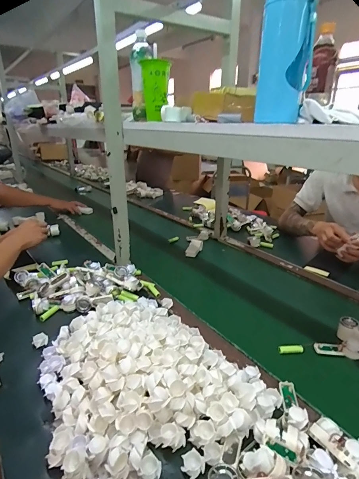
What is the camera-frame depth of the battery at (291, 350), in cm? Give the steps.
Opposite edges: (278, 350), (304, 348)
Real size across the line of sight ≈ 5.6 cm
Size in the image = √((304 - 278)² + (350 - 348)²) = 26 px
Focal length ≈ 300 px
Distance = focal length · real size / size in the image = 300 · 5.6 / 26 = 64.6 cm
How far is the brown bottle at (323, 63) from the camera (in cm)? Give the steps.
Opposite edges: (332, 22), (318, 102)
Real size across the line of sight ≈ 17.1 cm
Size in the image = √((332 - 318)² + (102 - 22)²) = 81 px
Distance = focal length · real size / size in the image = 300 · 17.1 / 81 = 63.3 cm
